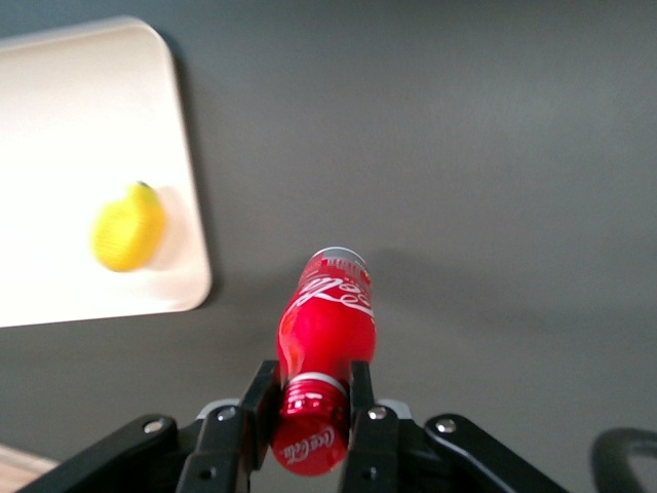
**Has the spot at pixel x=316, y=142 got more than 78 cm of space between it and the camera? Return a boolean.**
False

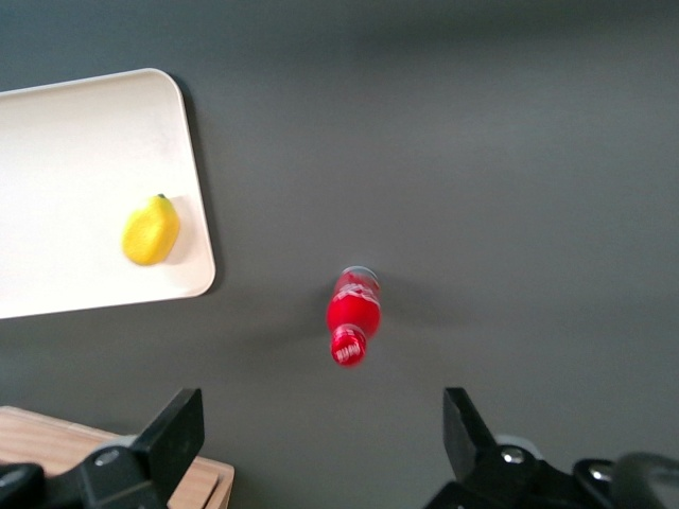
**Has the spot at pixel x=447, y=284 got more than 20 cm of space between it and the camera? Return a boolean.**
True

